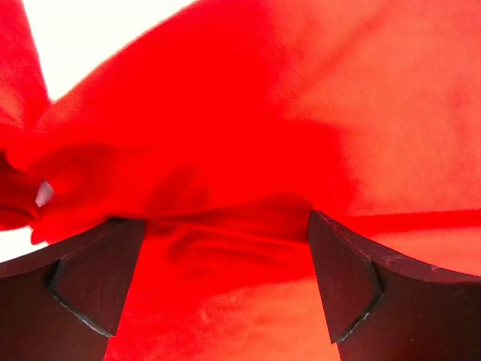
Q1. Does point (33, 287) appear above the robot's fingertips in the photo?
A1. no

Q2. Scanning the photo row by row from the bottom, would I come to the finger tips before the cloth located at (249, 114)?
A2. yes

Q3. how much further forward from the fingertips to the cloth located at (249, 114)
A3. approx. 2.4 cm

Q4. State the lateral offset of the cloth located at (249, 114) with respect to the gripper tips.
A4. right 1.2 cm

